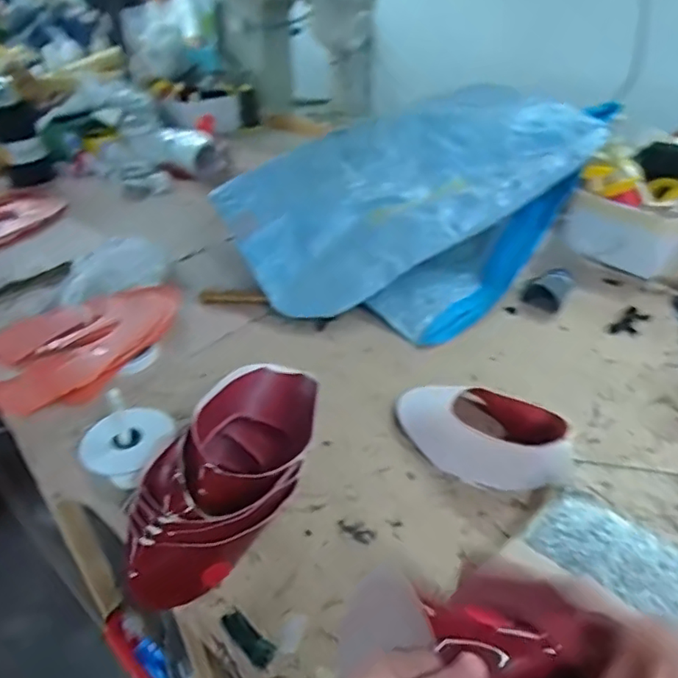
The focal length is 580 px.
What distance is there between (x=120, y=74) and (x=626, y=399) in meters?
1.40

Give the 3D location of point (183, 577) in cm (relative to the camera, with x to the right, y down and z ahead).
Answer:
(-12.8, 19.7, 48.0)

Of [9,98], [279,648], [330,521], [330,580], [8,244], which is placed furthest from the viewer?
[9,98]

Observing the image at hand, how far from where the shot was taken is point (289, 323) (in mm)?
828

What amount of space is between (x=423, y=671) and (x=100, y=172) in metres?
1.27

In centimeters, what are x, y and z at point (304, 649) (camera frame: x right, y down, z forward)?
(-2.7, 24.4, 45.8)

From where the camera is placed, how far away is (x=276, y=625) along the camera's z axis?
0.47m

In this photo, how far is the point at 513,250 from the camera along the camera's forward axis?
86.4 cm

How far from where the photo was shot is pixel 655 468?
580 mm

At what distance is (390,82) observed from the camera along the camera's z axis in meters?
1.49

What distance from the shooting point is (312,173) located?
896 millimetres

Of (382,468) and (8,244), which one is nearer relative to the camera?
(382,468)

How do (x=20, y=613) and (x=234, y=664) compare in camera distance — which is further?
(x=20, y=613)

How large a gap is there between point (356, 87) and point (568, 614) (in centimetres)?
136.9

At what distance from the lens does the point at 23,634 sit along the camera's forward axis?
1.23 meters

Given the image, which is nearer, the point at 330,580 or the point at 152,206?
the point at 330,580

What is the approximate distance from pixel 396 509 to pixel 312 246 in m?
0.43

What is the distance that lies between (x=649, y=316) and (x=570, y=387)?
0.612 ft

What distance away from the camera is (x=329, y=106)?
1456mm

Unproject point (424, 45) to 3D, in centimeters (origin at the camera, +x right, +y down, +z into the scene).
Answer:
(21.7, -74.5, 147.7)

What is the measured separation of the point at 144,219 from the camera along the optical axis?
47.78 inches

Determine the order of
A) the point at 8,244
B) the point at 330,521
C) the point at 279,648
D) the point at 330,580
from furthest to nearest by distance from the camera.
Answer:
the point at 8,244
the point at 330,521
the point at 330,580
the point at 279,648

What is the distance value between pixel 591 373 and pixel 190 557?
1.642 feet
